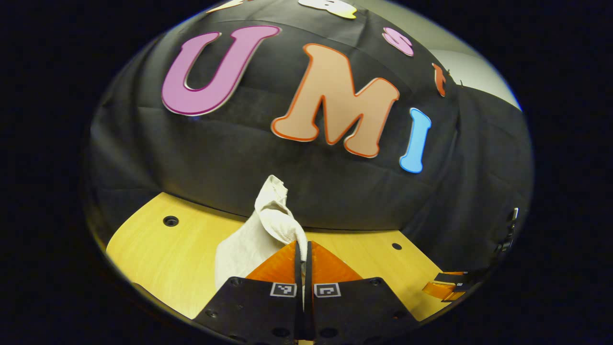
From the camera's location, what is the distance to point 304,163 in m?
0.37

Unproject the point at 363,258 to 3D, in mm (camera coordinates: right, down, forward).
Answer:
(183, 303, 407)

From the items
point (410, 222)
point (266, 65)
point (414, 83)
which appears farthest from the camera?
point (410, 222)

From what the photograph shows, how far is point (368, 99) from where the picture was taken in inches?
12.40

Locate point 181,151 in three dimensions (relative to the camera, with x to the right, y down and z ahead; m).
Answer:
(-0.331, -0.074, 0.302)

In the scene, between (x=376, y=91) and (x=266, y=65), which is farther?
(x=376, y=91)

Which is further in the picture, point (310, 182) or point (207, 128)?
point (310, 182)

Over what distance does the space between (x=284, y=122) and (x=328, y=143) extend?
0.383ft

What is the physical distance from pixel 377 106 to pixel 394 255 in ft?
1.85

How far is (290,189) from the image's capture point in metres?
0.40

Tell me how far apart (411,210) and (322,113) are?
566mm

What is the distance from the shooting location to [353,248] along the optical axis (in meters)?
0.46

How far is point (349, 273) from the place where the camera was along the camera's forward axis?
0.274 ft

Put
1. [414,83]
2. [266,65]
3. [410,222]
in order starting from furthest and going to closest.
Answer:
[410,222]
[414,83]
[266,65]

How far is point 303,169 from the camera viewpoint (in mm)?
379

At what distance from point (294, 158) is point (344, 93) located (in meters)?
0.21

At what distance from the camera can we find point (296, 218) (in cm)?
45.0

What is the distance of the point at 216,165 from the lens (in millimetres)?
337

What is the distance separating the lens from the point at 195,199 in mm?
378

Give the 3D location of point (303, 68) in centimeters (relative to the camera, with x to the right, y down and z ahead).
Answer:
(-0.7, -27.2, 26.1)

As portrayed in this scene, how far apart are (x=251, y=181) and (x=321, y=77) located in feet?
1.09

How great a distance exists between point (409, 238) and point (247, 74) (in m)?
0.98

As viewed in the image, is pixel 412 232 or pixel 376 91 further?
pixel 412 232
